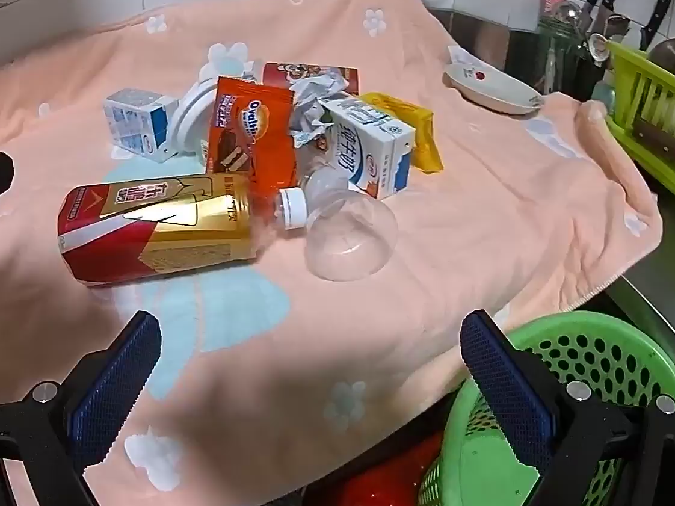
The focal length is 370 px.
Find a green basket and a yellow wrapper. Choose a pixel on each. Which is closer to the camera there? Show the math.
Green basket: pixel (603, 361), depth ~ 25.8 cm
Yellow wrapper: pixel (426, 157), depth ~ 35.1 cm
Compare the depths: 25.8 < 35.1
Answer: green basket
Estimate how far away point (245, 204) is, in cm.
23.9
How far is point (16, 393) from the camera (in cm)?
16.7
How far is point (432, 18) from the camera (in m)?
0.575
